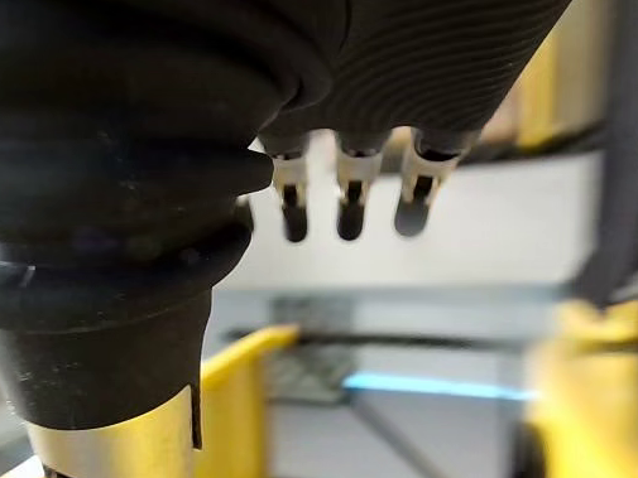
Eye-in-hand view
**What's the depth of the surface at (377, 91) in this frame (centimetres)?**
8.2

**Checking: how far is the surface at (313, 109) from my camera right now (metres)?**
0.090

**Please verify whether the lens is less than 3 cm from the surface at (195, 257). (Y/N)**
N.

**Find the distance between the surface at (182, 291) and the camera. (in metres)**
0.060

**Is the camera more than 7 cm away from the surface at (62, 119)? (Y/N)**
N.

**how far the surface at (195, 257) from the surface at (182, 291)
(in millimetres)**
6

